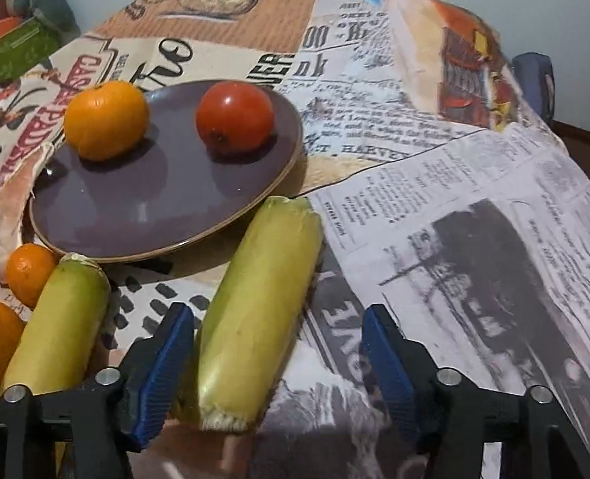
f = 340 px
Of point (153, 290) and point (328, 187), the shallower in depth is point (153, 290).
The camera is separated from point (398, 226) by 0.184 meters.
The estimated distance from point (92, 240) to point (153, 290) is 0.050 meters.
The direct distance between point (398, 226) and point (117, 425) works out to 0.166 meters.
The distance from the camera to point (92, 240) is 0.164 meters.
